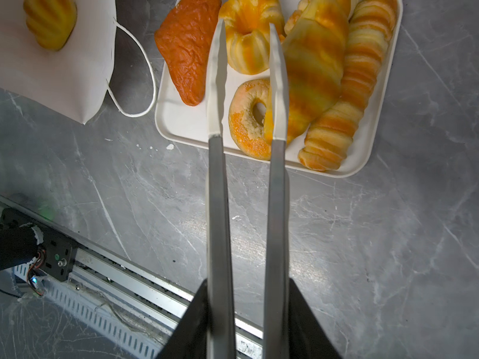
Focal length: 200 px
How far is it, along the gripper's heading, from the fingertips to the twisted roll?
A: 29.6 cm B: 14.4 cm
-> B
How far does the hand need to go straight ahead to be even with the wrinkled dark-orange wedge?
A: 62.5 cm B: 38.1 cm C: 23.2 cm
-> C
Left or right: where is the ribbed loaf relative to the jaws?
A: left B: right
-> B
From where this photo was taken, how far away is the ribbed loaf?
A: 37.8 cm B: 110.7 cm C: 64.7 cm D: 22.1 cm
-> D
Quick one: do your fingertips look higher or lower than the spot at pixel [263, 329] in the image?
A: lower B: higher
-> B
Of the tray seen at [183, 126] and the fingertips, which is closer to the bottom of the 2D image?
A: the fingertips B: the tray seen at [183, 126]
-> A
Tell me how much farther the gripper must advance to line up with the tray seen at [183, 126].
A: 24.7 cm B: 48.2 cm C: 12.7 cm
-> A
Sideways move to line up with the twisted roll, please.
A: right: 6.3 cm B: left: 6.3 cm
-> A
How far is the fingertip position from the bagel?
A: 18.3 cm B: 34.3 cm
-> A
